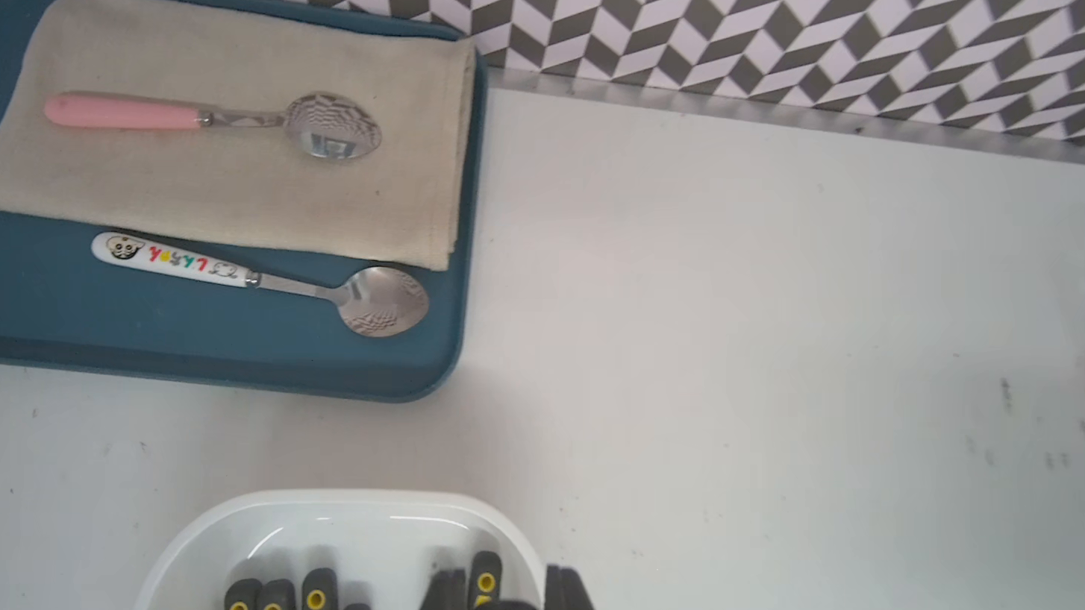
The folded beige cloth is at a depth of twenty-nine centimetres.
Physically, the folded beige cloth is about twenty-seven centimetres in length.
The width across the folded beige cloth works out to fourteen centimetres.
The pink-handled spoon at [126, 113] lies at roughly twenty-nine centimetres from the camera.
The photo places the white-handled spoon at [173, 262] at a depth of twenty-eight centimetres.
